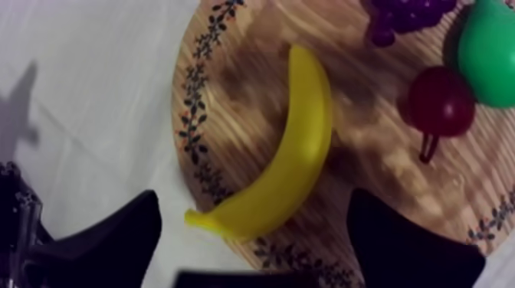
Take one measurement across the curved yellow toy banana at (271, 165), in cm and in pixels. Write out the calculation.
True size: about 12.6 cm
Endpoints: (226, 236), (327, 79)
Size in the image = sqrt((327 - 226)^2 + (236 - 79)^2) = 187 px
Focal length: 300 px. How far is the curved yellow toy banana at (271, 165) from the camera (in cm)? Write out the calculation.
Distance = focal length * true size / size in the image = 300 * 12.6 / 187 = 20.2 cm
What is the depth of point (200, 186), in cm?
22.3
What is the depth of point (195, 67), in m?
0.224
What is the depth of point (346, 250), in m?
0.204
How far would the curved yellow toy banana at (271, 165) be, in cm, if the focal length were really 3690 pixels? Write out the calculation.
Distance = focal length * true size / size in the image = 3690 * 12.6 / 187 = 248.6 cm
